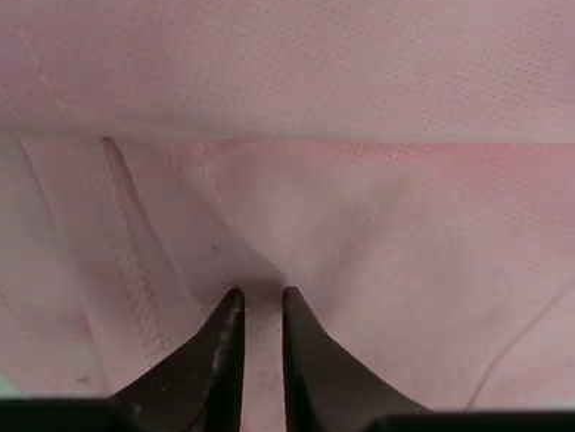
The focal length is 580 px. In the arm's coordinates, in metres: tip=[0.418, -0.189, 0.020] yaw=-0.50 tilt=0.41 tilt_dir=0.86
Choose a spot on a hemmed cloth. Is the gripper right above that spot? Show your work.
Hemmed cloth: pixel (375, 19)
Going straight down, the gripper lands at: (258, 300)
Gap right in the picture ≈ 0.020 m
Gap up in the picture ≈ 0.071 m
Picture right, in the arm's axes = (cos(yaw), sin(yaw)) = (cos(-0.50), sin(-0.50)) = (0.878, -0.479)
Picture up, in the arm's axes = (-sin(yaw), cos(yaw)) = (0.479, 0.878)
Move = gap right × picture right + gap up × picture up = 0.020 × (0.878, -0.479) + 0.071 × (0.479, 0.878) = (0.052, 0.053) m
Target = tip + move = (0.418, -0.189) + (0.052, 0.053) = (0.470, -0.136) m
Length of the move = √(0.052² + 0.053²) = 0.074 m
Lined up (within 0.02 m)? 0.074 ≥ 0.02, so no
